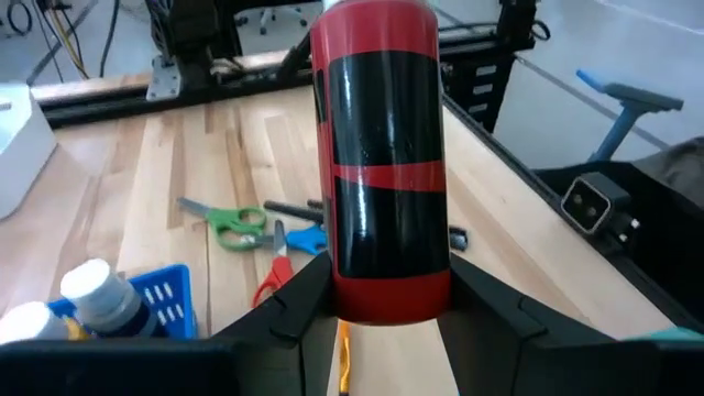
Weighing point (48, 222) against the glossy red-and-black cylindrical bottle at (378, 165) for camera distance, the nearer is the glossy red-and-black cylindrical bottle at (378, 165).
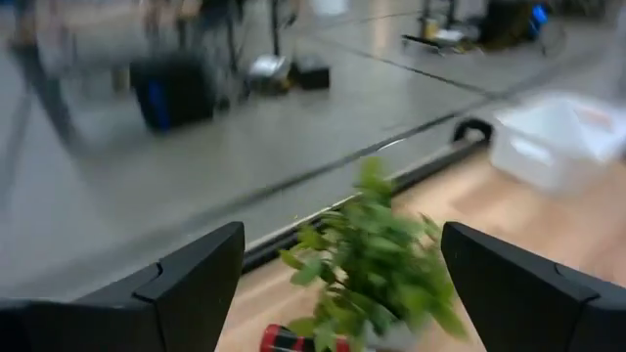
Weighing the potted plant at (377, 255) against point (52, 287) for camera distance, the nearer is the potted plant at (377, 255).
